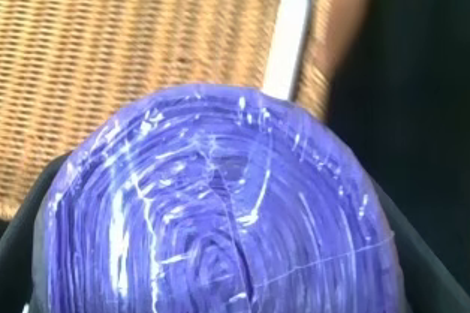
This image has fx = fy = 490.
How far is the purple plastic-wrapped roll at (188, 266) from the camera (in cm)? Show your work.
True size ≈ 6.6 cm
Edges: (35, 266), (397, 266)
Apparent size = 397 − 35 = 362 px
Distance from the camera = focal length × true size / apparent size = 490 × 6.6 / 362 = 8.9 cm
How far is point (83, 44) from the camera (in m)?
0.35
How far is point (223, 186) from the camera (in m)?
0.09
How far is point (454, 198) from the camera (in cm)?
25.6
